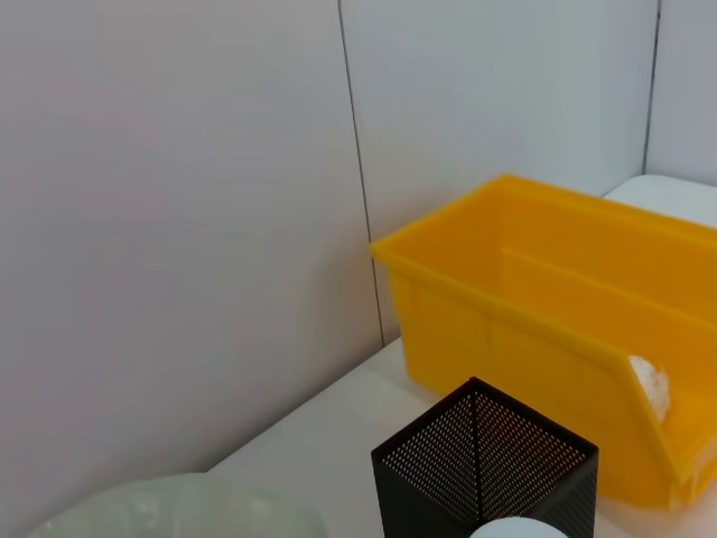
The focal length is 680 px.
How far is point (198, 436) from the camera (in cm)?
46.3
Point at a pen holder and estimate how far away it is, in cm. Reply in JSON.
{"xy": [482, 476], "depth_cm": 37.5}
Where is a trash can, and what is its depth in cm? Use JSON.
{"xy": [527, 325], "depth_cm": 37.1}
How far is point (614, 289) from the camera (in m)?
0.477
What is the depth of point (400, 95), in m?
0.490
